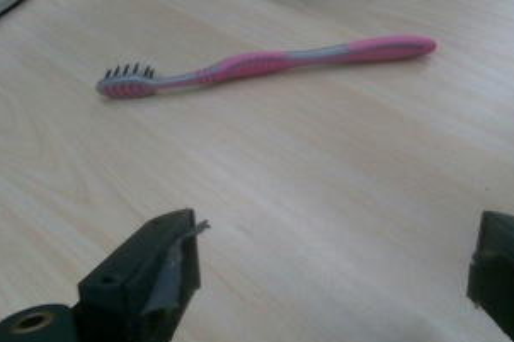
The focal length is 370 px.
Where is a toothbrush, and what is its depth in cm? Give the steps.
Location: (130, 82)
Edges: (95, 85), (434, 48)
Size in pixels = sqrt((434 - 95)^2 + (85 - 48)^2) = 341 px
True size ≈ 18.5 cm
Depth = focal length * true size / size in pixels = 370 * 18.5 / 341 = 20.1 cm
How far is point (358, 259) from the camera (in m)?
0.147
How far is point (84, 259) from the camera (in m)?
0.157
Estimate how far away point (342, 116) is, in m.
0.187
